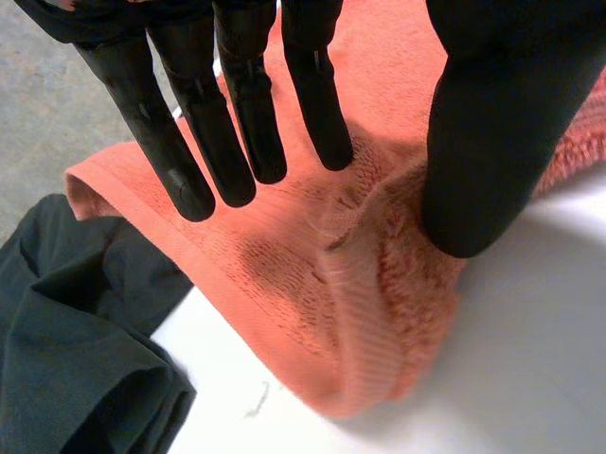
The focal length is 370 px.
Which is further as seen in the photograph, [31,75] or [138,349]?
[31,75]

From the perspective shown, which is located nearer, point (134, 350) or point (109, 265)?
point (134, 350)

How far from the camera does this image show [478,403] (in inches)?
4.75

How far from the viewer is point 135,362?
18.2 centimetres

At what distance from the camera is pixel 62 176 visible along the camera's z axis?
0.590m

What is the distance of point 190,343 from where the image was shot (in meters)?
0.217

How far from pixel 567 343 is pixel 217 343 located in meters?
0.161

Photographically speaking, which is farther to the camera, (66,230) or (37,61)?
(37,61)

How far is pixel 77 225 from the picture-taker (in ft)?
1.149

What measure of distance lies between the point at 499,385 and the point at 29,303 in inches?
9.51

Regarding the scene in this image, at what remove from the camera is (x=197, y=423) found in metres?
0.184

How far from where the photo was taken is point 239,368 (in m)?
0.188

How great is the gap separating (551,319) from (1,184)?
698mm

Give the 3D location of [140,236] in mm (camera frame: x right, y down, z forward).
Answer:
(-119, 5, 269)

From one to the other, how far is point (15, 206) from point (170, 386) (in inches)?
21.73

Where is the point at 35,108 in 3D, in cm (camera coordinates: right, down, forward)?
(-39.7, -18.1, 54.5)

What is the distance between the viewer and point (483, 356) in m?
0.127

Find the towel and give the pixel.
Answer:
(285,285)
